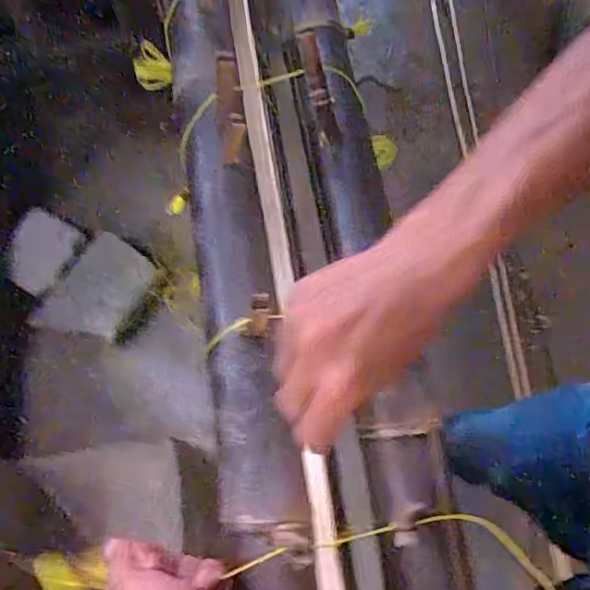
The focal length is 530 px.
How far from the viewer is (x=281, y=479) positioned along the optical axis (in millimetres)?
361

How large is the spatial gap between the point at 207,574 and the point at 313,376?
168mm

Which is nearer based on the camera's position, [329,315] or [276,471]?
[329,315]

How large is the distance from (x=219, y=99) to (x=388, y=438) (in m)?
0.296

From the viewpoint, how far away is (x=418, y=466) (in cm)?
36.0

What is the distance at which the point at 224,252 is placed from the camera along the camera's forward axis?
40.9 cm

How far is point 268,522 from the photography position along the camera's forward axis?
34.8cm

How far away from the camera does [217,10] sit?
505 mm

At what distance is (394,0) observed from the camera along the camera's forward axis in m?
0.524

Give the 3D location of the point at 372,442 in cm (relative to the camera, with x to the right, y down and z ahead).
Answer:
(5.4, 10.2, 36.5)

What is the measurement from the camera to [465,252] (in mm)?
276

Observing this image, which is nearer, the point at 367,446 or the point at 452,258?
the point at 452,258

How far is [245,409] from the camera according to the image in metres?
0.376

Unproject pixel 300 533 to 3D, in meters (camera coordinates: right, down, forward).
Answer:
(0.003, 0.155, 0.343)

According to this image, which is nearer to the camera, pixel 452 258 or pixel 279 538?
pixel 452 258

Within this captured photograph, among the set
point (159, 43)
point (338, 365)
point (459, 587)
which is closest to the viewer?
point (338, 365)

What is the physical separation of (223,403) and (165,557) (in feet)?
0.339

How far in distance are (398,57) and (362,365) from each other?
17.74 inches

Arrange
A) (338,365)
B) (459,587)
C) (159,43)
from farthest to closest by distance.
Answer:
(159,43), (459,587), (338,365)

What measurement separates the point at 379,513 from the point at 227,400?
0.129 meters

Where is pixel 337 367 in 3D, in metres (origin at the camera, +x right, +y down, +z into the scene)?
(0.020, 0.035, 0.251)

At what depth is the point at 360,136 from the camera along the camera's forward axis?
0.471 meters

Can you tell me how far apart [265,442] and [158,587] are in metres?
0.110
